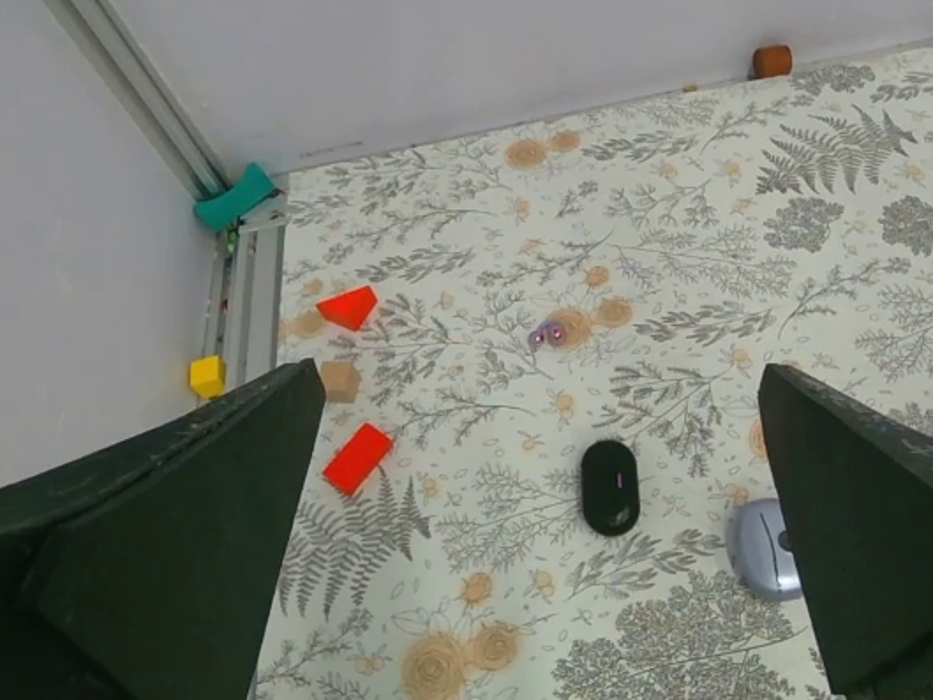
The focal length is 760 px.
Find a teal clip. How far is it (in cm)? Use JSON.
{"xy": [235, 196], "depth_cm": 74.6}
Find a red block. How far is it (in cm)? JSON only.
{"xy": [360, 457], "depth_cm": 56.5}
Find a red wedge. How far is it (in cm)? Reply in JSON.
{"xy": [350, 307], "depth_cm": 63.1}
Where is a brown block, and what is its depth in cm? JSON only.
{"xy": [771, 60], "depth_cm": 74.3}
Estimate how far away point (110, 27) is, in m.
0.603
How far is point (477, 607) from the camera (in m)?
0.503
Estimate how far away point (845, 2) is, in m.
0.720
